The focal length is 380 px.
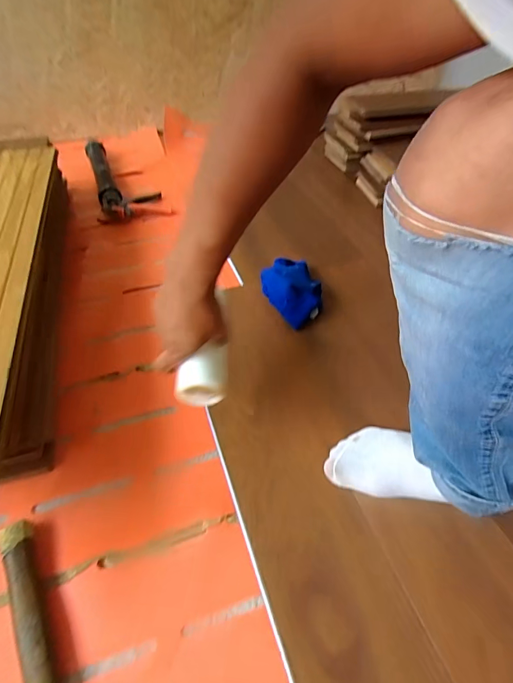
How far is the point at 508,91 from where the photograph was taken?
0.193 metres

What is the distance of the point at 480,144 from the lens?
0.196 m

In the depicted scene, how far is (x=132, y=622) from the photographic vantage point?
1.413ft

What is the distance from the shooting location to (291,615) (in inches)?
16.98

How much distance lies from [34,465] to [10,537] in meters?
0.095

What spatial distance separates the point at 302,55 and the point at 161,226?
30.90 inches

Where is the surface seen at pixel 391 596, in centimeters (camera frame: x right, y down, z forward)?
(15.9, 29.9, 44.9)

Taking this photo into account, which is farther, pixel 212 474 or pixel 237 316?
pixel 237 316

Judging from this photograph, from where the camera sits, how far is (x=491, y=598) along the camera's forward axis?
1.458 feet

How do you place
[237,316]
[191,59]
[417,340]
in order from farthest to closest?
[191,59], [237,316], [417,340]

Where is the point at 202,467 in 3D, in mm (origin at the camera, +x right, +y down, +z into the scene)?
(-79, 184, 561)

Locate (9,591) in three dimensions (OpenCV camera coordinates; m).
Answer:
(-0.279, 0.283, 0.432)

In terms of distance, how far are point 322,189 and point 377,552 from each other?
0.908 meters

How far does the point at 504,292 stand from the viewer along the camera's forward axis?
23.1cm

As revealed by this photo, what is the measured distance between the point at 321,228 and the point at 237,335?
396 millimetres

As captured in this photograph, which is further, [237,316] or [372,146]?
[372,146]

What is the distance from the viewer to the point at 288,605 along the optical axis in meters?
0.438

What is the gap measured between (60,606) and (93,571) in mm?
44

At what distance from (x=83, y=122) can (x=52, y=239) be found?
21.67 inches

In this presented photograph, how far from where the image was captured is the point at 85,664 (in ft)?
1.314

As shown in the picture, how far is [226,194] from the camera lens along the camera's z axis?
1.172 ft

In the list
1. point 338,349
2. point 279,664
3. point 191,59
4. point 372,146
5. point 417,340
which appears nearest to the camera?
point 417,340

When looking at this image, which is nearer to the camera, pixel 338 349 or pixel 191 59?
pixel 338 349
